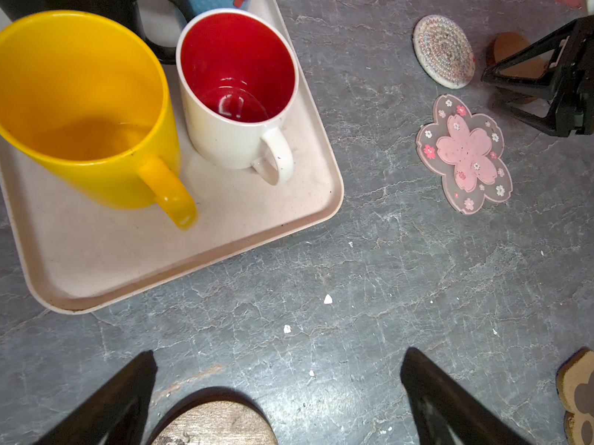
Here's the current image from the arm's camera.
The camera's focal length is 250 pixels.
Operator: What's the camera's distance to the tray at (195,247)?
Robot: 21.4 centimeters
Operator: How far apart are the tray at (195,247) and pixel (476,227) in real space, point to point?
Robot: 33.5 centimeters
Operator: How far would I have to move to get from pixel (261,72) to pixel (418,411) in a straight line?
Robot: 23.1 centimeters
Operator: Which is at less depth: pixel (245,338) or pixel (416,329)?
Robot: pixel (245,338)
